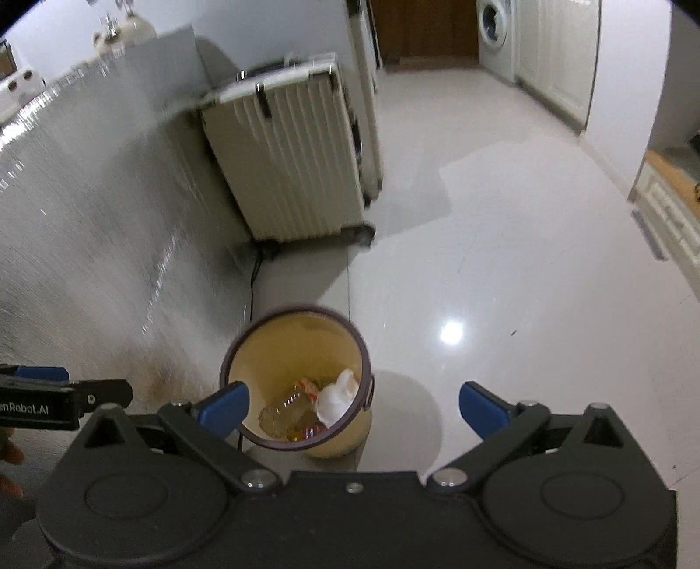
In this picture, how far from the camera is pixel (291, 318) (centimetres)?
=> about 54.9 cm
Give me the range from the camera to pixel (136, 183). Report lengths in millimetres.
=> about 414 mm
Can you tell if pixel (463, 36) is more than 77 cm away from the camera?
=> yes
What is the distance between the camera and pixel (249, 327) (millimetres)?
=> about 520 mm
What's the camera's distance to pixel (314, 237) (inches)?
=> about 39.3 in
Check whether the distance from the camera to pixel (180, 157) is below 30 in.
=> yes
